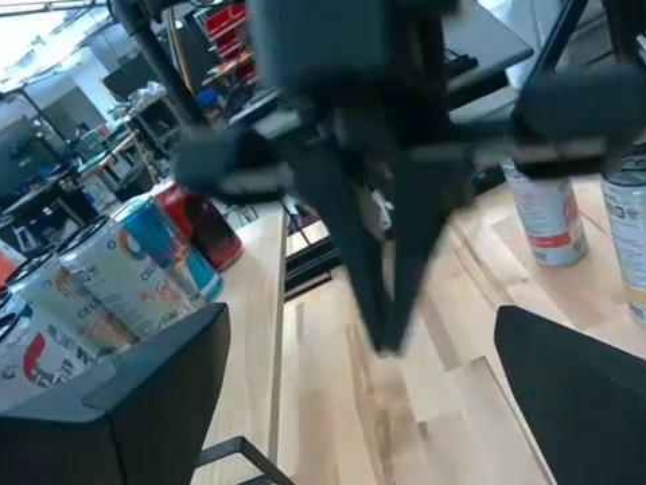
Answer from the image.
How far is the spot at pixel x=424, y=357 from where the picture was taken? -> Roughly 47.6 centimetres.
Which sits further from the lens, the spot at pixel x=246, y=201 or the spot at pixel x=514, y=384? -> The spot at pixel x=246, y=201 is the farther one.
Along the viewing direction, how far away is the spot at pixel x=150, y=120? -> That's 483.0 centimetres.
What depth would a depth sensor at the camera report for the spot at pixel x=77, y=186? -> About 394.6 centimetres from the camera.
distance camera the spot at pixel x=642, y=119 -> The depth is 13.7 centimetres.
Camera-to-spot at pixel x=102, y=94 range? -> Maybe 461.4 centimetres.
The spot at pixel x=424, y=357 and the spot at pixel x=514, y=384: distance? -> approx 39.6 centimetres
